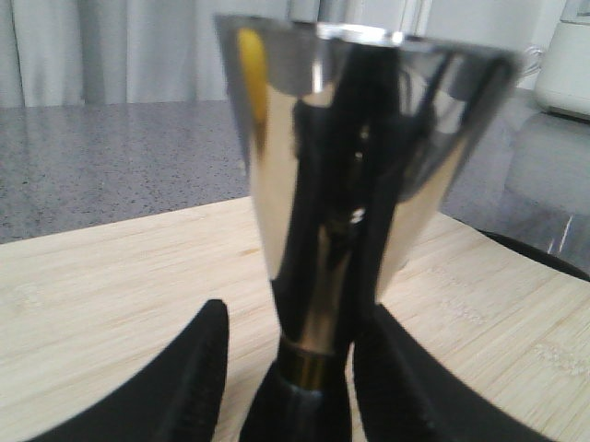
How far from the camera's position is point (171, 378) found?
75 millimetres

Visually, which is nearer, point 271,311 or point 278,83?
point 278,83

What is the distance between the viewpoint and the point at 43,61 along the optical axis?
0.484 m

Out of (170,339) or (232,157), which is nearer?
(170,339)

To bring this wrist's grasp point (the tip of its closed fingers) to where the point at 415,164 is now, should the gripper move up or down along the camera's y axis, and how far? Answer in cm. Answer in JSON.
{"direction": "up", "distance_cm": 3.9}

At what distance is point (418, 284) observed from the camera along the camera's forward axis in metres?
0.226

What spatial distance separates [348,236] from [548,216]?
37.4cm

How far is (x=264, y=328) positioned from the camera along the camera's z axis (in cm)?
18.3

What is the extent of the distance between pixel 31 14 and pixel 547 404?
1.762 ft

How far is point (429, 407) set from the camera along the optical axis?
72 mm

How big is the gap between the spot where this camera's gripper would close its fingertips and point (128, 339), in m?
0.081

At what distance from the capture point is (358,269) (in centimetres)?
8.1

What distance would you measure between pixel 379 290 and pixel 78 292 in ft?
0.419

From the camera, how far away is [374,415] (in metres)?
0.096

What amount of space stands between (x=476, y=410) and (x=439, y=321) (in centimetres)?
13.6

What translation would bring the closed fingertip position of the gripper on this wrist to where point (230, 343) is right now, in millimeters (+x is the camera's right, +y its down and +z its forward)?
(-25, 21, 57)

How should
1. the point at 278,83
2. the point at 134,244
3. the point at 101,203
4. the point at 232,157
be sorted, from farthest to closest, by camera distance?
the point at 232,157
the point at 101,203
the point at 134,244
the point at 278,83

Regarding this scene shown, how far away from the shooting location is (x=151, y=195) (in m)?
0.322

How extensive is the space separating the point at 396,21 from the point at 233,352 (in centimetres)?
76.7

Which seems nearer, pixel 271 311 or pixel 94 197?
pixel 271 311

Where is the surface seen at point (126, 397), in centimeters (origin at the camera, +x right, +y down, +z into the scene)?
(-2.6, 3.0, 7.0)

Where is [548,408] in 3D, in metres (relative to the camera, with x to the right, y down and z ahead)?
(0.090, 0.073, 0.163)

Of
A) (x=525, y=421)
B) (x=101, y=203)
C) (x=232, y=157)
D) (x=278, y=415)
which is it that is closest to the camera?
(x=278, y=415)

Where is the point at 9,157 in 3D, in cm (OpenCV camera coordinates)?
(-21.9, -3.4, 35.1)

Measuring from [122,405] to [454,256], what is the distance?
8.84 inches

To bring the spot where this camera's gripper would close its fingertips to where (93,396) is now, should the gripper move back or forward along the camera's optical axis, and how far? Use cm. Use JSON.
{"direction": "forward", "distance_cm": 2.7}

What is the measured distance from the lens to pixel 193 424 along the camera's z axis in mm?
75
